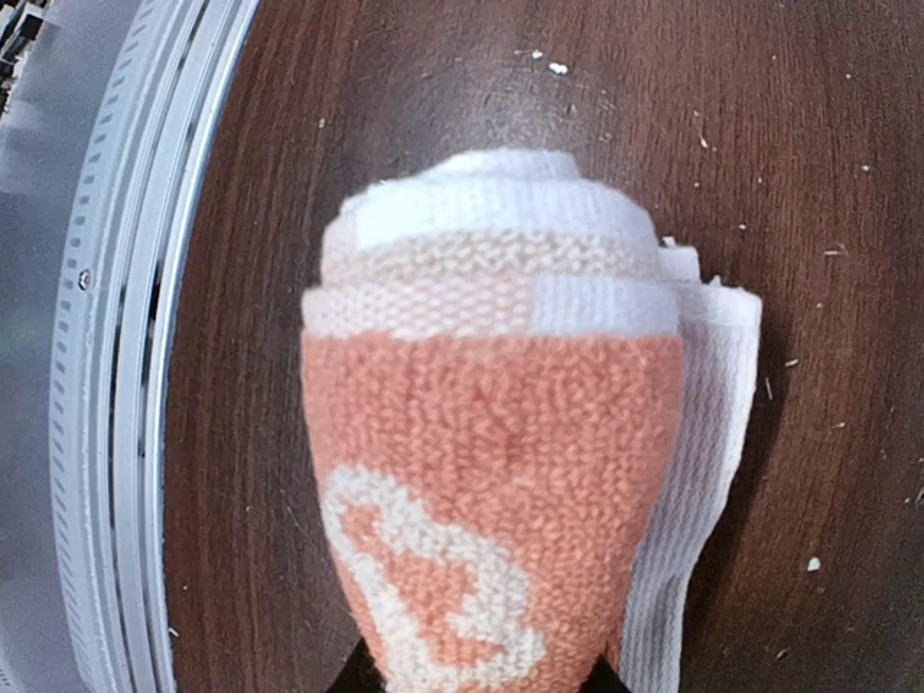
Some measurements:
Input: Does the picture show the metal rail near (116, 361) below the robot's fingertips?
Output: no
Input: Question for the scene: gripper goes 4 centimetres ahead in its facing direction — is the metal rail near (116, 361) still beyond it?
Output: yes
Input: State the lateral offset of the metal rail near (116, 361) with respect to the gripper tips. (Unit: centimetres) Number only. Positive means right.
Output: -15.1
